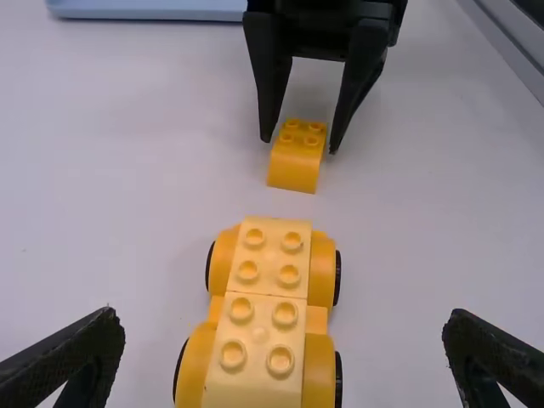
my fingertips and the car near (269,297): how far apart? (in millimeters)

Roughly 32 mm.

